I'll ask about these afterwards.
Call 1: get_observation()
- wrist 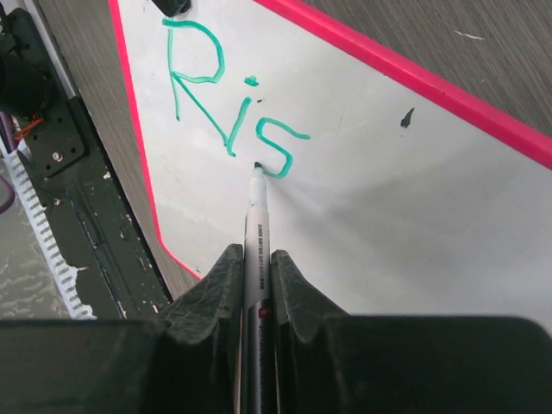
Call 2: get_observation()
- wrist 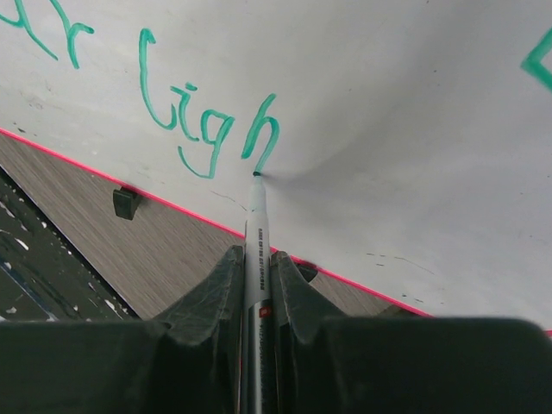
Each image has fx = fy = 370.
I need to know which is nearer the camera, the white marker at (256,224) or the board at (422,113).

the board

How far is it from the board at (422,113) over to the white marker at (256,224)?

7.1 centimetres

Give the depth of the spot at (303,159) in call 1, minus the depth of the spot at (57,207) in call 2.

-14.0 centimetres

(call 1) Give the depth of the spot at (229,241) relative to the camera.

26.5 centimetres

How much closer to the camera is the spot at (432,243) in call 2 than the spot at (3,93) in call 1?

18.0 centimetres

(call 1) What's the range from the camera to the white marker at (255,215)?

14.9 centimetres

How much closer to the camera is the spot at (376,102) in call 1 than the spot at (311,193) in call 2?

6.3 centimetres

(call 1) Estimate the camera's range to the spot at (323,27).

11.6 centimetres

